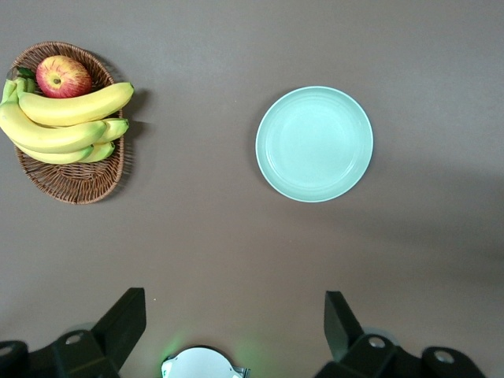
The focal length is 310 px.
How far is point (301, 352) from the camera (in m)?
0.672
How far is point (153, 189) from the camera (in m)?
0.587
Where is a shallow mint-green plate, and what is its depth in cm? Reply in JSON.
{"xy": [313, 141], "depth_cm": 54.0}
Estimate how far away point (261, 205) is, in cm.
58.3
